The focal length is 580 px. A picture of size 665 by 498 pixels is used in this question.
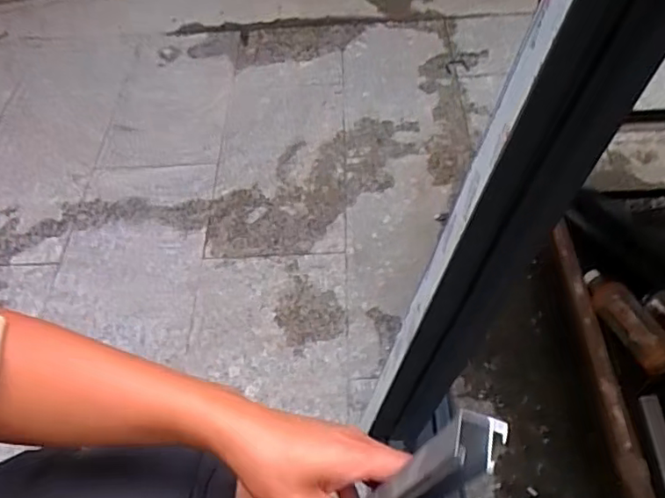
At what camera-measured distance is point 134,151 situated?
145.0 cm

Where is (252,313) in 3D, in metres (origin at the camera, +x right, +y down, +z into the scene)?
(-0.152, 0.125, 1.098)

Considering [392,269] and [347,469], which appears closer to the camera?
[347,469]

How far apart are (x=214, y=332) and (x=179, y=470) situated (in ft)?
1.753

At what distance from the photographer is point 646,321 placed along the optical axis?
955mm

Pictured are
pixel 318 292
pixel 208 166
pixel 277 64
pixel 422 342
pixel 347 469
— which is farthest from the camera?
pixel 277 64

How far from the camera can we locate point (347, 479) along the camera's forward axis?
1.372ft

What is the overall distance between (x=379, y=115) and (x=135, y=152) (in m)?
0.593

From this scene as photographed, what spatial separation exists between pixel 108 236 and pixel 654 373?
1086 mm

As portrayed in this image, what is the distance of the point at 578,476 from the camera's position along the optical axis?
2.747 ft

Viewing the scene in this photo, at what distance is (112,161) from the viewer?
4.707 ft

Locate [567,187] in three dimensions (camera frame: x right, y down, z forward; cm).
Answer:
(19.4, -4.8, 48.7)

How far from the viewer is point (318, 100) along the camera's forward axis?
59.32 inches

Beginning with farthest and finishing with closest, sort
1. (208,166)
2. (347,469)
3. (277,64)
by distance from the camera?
(277,64), (208,166), (347,469)

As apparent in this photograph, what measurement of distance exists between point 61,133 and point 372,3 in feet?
2.985

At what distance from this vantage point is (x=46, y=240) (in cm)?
127.1

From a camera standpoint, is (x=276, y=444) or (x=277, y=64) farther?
(x=277, y=64)

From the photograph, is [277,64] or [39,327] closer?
[39,327]

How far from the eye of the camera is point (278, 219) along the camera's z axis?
1.255 meters

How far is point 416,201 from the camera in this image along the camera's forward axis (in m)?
1.252

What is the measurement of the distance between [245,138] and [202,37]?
479mm

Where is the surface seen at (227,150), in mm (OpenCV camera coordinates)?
(-247, -223, 1415)

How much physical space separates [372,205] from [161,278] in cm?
46.7
